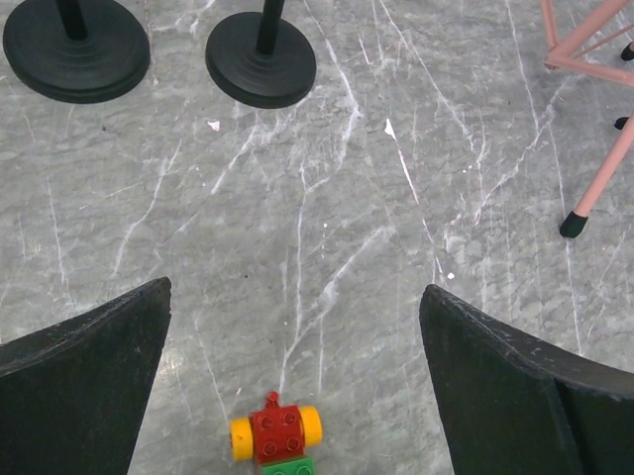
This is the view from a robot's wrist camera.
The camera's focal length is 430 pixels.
From the viewpoint of this photo, the red-and-yellow brick car seen at (276, 435) is 283 mm away.
Measured from the camera, the point at (204, 382) is 310 mm away.
The distance from the camera to the point at (390, 179) exceeds that to the point at (32, 148) by 86 mm.
Taking depth into account, the red-and-yellow brick car seen at (276, 435) and the point at (466, 342) are 217 mm apart.
The depth of the point at (466, 342) is 105 mm.
As the crow flies, the point at (28, 368) to the point at (86, 398) is 23 mm.
The point at (28, 368) has a depth from the camera of 74 mm.
